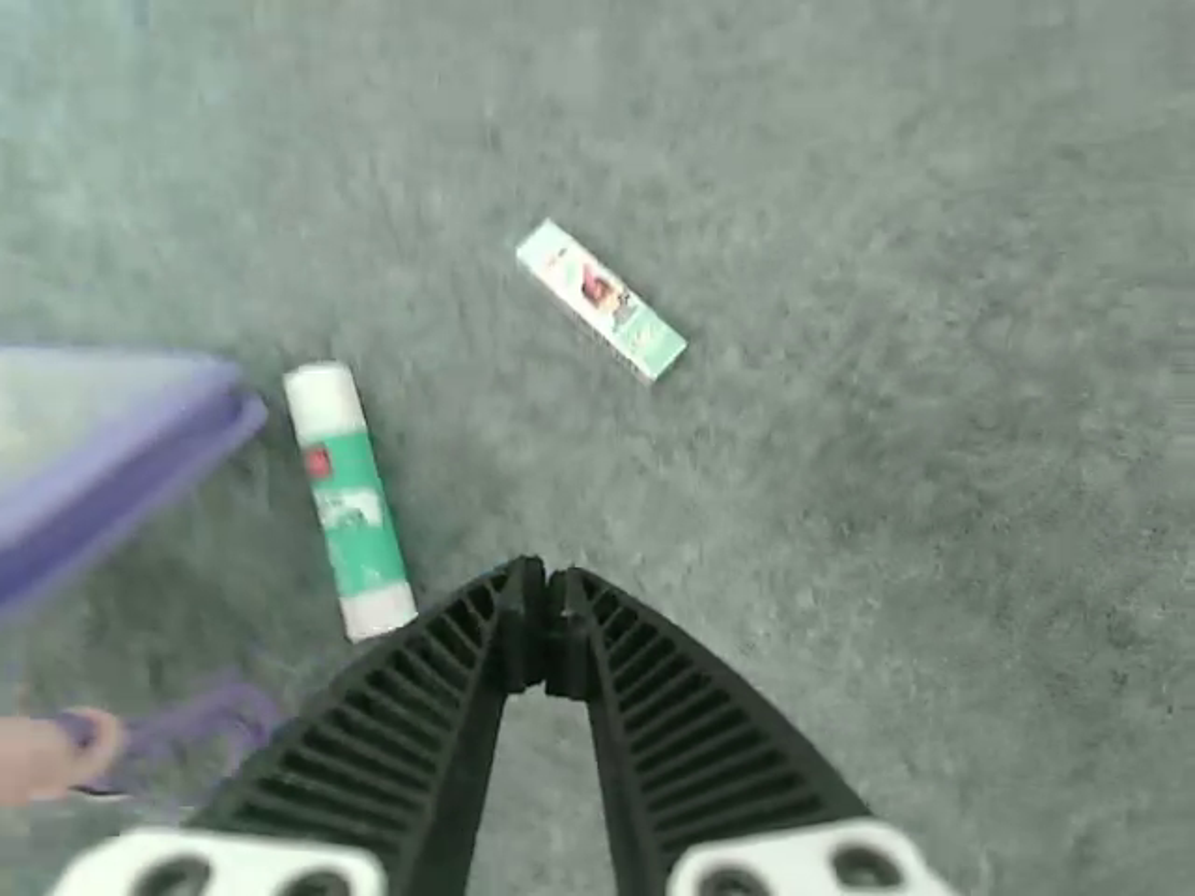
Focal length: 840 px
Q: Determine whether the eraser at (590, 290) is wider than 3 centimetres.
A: no
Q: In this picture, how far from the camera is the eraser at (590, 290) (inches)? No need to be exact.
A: 11
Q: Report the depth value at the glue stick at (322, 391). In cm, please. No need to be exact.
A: 26
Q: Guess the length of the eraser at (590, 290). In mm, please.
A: 65
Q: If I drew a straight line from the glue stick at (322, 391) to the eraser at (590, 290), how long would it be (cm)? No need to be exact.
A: 9
